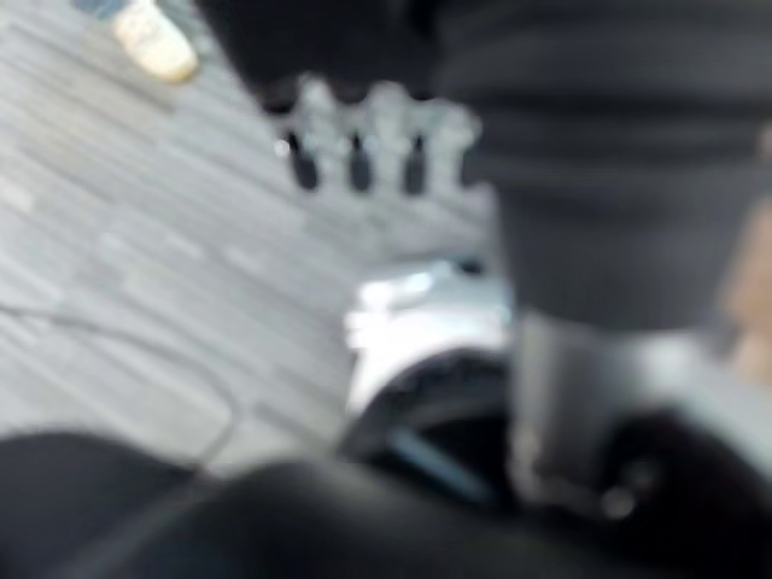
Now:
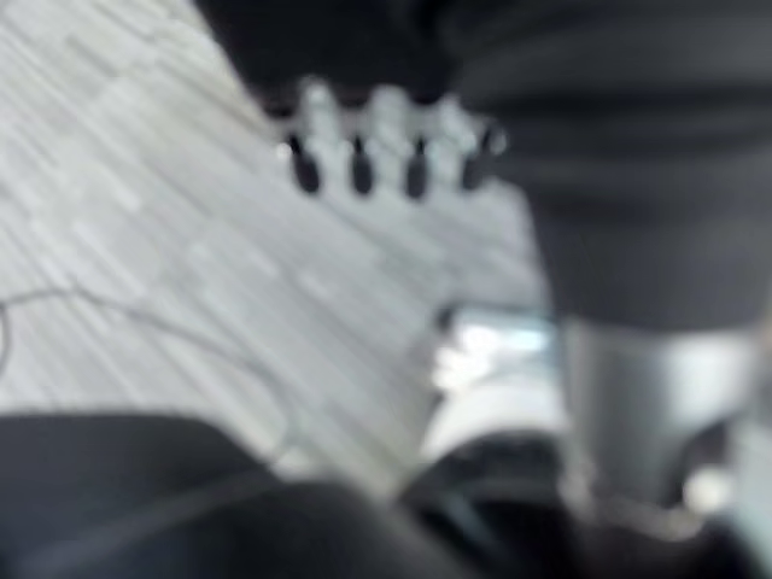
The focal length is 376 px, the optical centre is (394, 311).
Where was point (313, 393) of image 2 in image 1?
[263, 366]
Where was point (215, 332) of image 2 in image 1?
[150, 324]
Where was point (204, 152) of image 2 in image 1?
[89, 130]
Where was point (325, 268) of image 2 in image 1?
[250, 240]
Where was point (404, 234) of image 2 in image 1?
[325, 193]
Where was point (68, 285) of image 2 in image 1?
out of view
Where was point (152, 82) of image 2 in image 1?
[13, 57]
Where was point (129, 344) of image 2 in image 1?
[62, 351]
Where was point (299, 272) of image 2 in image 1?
[224, 248]
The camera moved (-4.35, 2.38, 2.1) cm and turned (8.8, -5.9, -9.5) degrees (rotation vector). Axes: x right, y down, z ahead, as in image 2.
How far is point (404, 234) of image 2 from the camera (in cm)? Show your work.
In image 1: (325, 193)
Lens distortion: small
Corrected for the turn = (325, 193) rotated by (-8.8, 5.9, 9.5) degrees = (381, 249)
Parallax in x = 381 - 404 = -23 px
Pixels from centre = 381 - 394 = -13 px
Depth = (focal length × move right - pixels from centre × move ahead) / parallax = (376 × (-4.35) - (-13) × 2.1) / (-23) = (-1635.6 - (-27.3)) / (-23) = -1608.3 / (-23) = 69.9 cm
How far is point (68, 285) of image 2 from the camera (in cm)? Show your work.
In image 1: out of view, so can't triangulate
Depth ≈ 73.0 cm
